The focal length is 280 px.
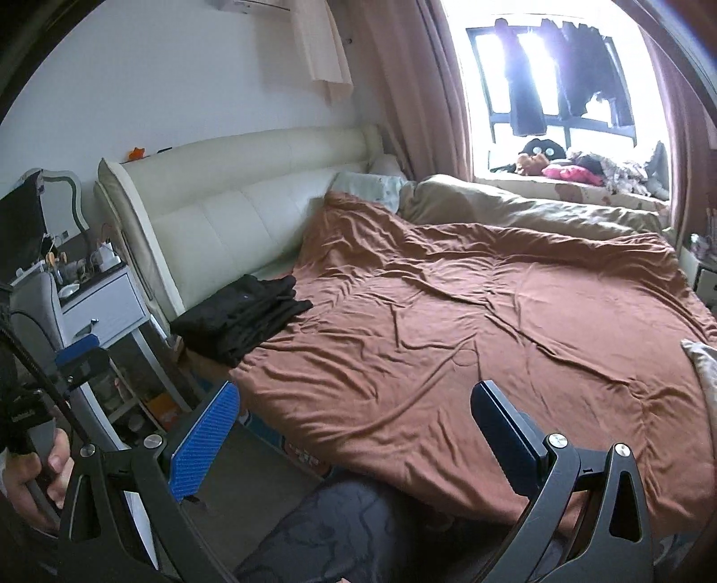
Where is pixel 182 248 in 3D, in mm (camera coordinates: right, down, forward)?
(-580, -176, 797)

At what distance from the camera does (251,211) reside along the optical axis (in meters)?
1.012

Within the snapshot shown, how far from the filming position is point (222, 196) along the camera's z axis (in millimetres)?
928

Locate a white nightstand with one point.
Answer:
(105, 309)

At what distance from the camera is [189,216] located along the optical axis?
2.691 feet

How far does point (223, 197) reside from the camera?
92.8 cm

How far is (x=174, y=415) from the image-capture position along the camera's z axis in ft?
2.866

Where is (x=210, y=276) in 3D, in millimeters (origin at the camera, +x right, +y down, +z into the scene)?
(-510, -89, 892)

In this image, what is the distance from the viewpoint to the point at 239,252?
0.976 meters

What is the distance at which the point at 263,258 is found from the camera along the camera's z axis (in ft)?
3.514

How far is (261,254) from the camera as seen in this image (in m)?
1.060
